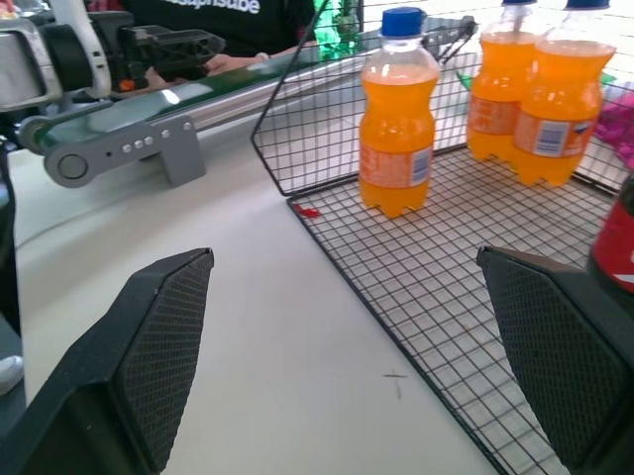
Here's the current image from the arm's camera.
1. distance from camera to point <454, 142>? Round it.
I'd estimate 45 centimetres.
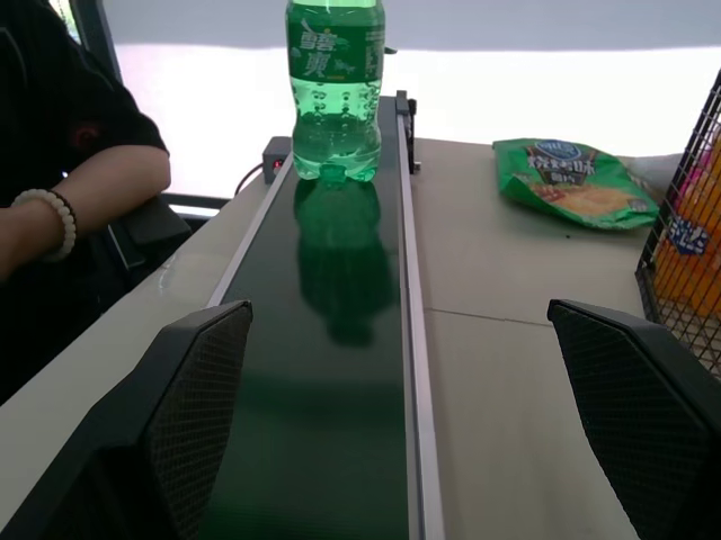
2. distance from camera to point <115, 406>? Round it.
I'd estimate 6 centimetres.
